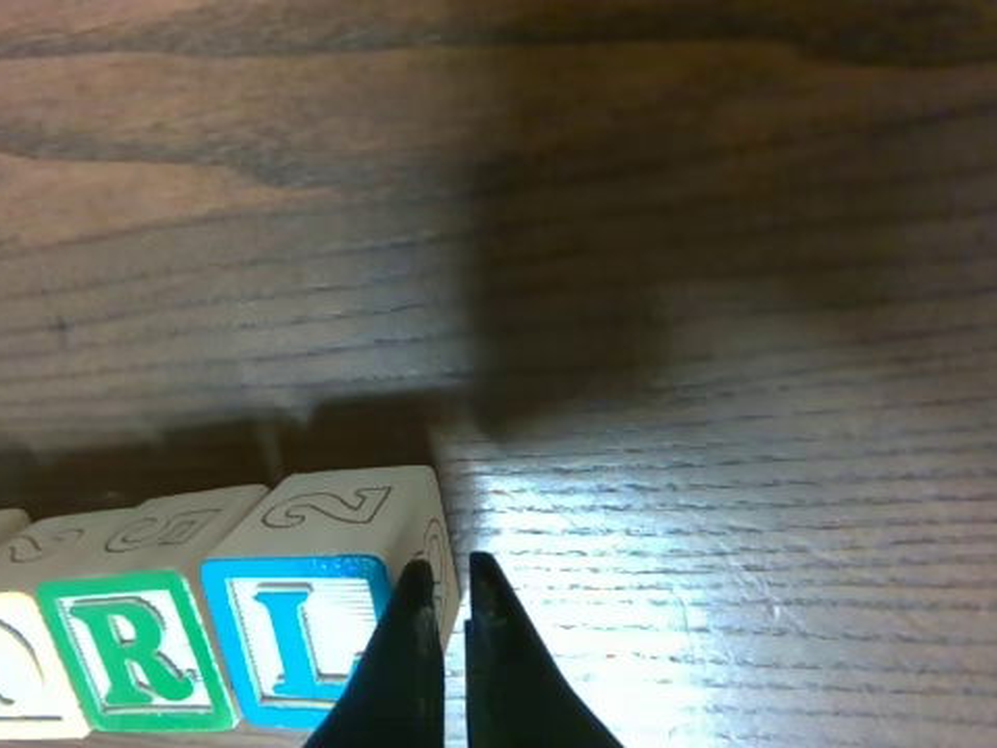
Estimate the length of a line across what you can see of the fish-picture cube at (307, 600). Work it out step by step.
Actual size ~ 4.0 cm
Edges: (215, 620), (453, 571)
Size in pixels = sqrt((453 - 215)**2 + (620 - 571)**2) = 243 px
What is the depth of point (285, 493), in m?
0.12
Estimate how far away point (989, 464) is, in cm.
9.9
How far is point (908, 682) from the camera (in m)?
0.11
